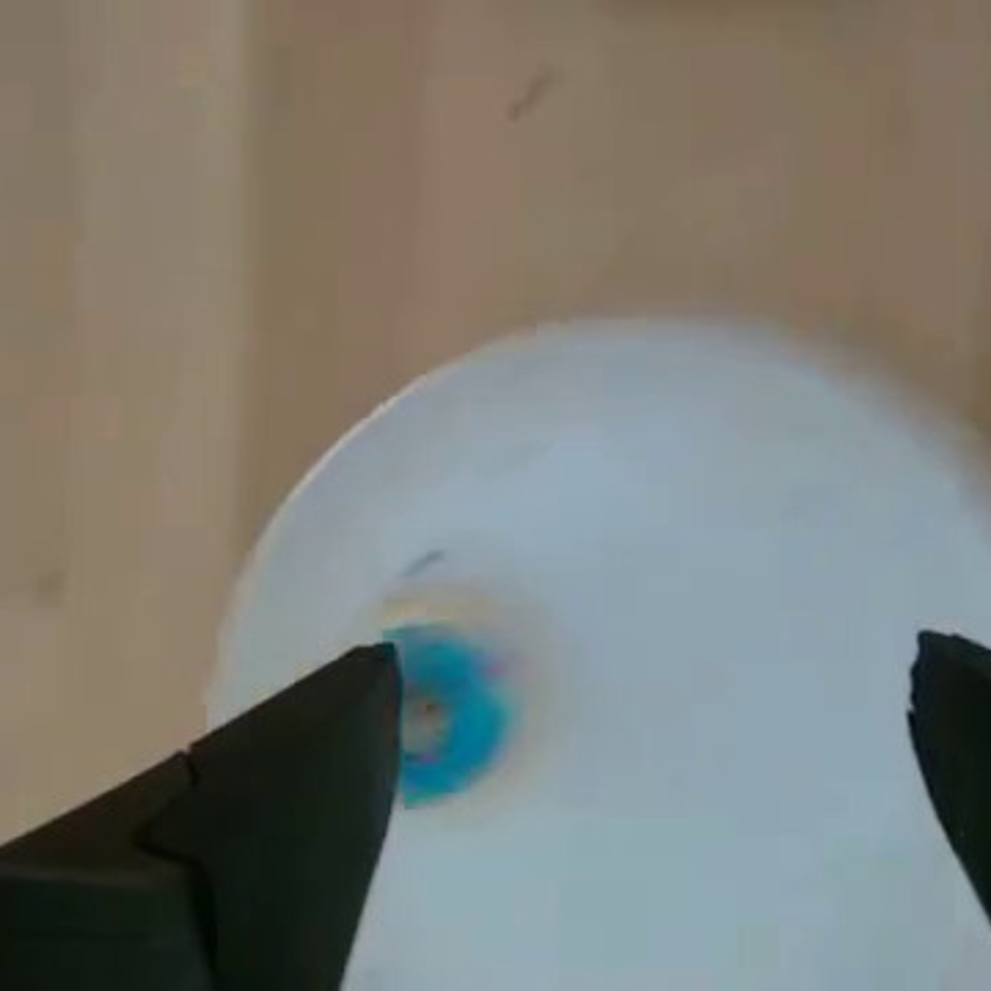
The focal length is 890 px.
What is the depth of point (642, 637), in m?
0.216
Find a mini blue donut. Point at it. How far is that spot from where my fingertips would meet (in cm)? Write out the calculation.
Where the fingertips would meet: at (649, 659), depth ≈ 11.0 cm
Mini blue donut: at (441, 708), depth ≈ 21.7 cm
Forward = object depth - fingertip depth = 21.7 - 11.0 = 10.7 cm
Right of the fingertips ≈ -4.0 cm
Down from the fingertips ≈ 3.1 cm
Straight-line distance = √(forward² + right² + down²) = √(10.7² + (-4.0)² + 3.1²) = 11.8 cm
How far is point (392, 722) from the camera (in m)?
0.101
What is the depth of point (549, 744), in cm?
21.9
